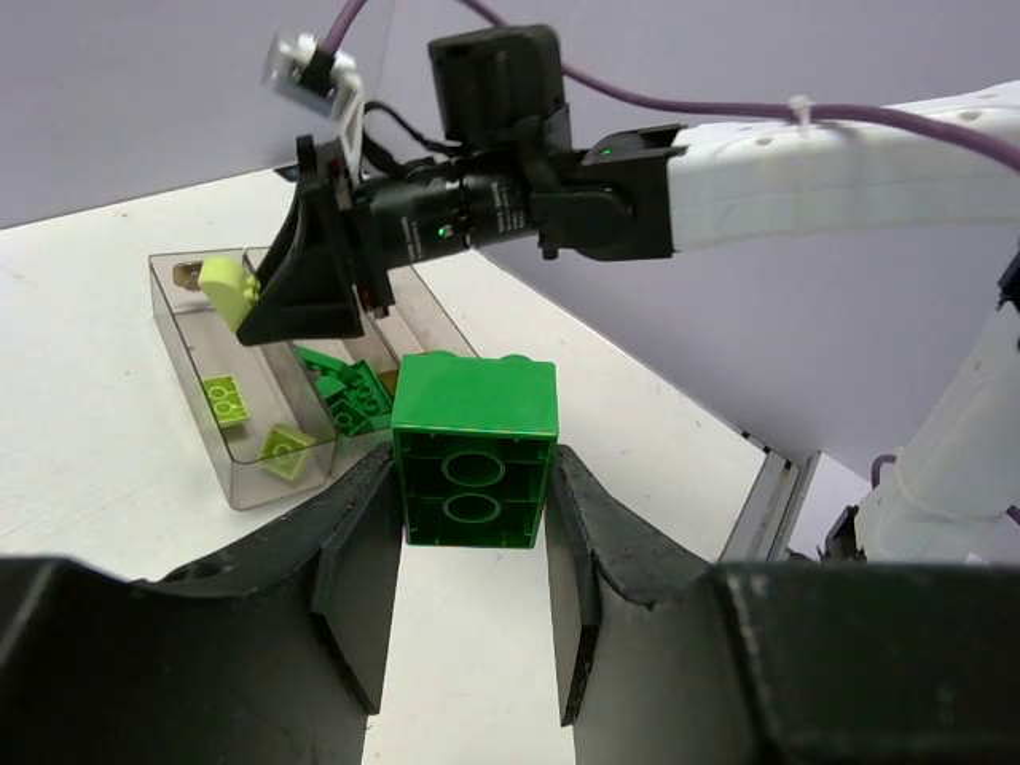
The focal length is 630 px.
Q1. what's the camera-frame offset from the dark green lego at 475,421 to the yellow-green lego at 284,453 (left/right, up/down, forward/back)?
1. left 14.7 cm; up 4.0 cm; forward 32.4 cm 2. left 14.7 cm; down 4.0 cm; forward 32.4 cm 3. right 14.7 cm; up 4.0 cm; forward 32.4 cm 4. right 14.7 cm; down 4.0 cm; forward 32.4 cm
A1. 2

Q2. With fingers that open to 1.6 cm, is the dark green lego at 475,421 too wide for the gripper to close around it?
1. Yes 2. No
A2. 1

